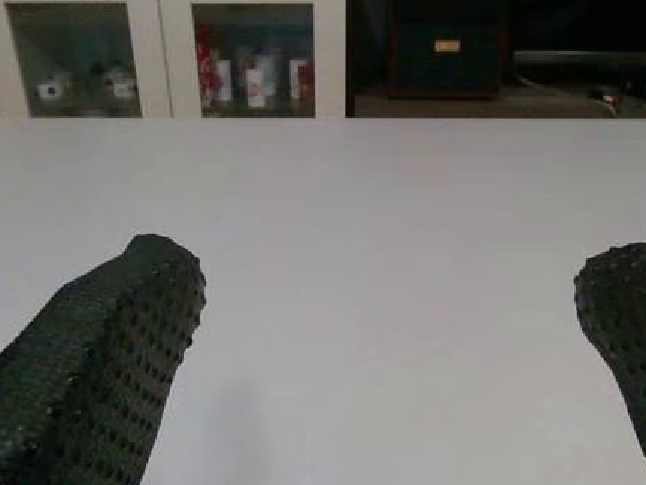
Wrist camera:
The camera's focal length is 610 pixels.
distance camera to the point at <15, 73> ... 113.2 centimetres.
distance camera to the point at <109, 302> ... 7.8 centimetres.
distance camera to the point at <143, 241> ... 10.3 centimetres.
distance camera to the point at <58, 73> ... 116.9 centimetres.
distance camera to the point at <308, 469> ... 25.1 centimetres.
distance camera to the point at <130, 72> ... 115.3 centimetres.
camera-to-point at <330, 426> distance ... 27.2 centimetres.
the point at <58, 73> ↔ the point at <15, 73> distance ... 7.3 centimetres.
